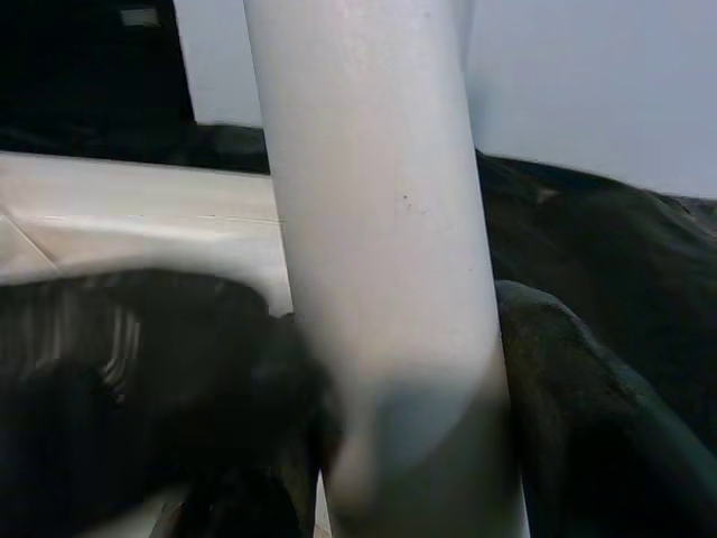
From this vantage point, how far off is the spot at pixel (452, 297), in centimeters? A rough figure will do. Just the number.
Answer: 7
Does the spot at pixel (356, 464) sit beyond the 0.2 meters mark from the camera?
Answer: no
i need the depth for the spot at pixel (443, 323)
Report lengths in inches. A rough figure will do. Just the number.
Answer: 3
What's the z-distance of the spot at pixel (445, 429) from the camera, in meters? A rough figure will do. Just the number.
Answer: 0.07
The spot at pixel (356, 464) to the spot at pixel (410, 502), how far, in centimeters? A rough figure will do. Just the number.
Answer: 1
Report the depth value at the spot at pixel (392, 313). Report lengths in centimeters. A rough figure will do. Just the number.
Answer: 7
